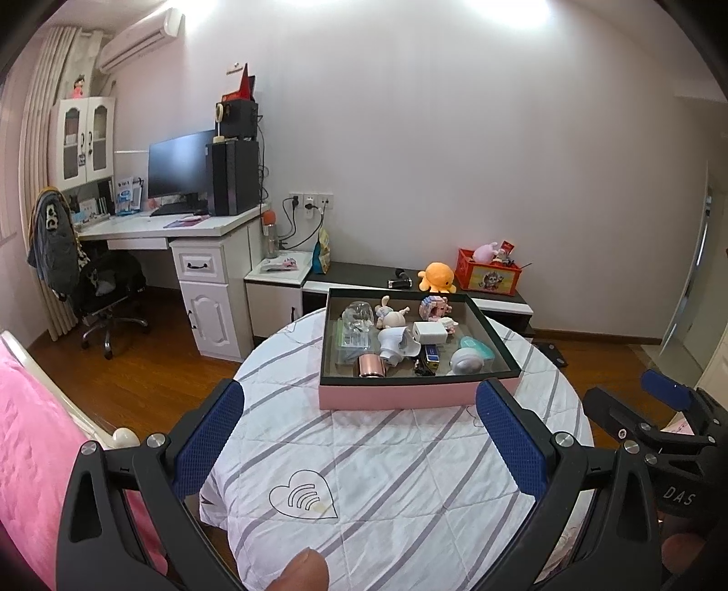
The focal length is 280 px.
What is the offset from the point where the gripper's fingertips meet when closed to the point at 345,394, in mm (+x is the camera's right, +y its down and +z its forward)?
(-14, 84, 203)

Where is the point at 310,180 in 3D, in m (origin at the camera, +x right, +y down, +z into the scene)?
(-0.256, -0.649, 1.424)

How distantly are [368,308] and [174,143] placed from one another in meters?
1.580

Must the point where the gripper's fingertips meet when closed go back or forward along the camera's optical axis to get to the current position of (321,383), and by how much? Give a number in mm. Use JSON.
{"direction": "forward", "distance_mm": 197}

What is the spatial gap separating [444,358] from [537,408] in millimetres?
180

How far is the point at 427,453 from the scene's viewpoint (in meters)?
0.290

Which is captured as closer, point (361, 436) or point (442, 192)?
point (361, 436)

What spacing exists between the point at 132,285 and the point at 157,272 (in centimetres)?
49.1

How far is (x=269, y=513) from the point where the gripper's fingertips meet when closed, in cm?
21.4

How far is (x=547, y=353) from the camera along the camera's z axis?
156.3cm

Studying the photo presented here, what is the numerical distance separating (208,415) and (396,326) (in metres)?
0.417

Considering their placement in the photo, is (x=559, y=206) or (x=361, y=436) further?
(x=559, y=206)

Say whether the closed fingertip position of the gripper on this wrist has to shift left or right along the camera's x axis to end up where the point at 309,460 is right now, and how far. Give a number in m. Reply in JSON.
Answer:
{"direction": "left", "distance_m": 0.053}

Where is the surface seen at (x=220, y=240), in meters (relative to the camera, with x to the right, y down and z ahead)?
(-0.573, -0.246, 1.063)

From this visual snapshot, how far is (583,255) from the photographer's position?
1426mm

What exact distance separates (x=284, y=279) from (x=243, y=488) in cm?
113.9

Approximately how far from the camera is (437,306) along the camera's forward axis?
20.55 inches

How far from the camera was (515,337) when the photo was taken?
51.0cm

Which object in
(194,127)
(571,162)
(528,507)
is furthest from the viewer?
(194,127)

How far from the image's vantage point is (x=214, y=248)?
3.498 ft

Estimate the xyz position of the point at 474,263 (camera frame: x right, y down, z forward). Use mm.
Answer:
(600, -184, 1340)

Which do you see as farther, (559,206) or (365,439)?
(559,206)

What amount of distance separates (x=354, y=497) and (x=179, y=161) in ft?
5.747

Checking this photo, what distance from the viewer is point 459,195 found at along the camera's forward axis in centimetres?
138.8

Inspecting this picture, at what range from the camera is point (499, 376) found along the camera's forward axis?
1.117 feet

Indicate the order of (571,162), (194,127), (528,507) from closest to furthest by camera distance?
(528,507) → (571,162) → (194,127)

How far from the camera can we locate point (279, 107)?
1227 millimetres
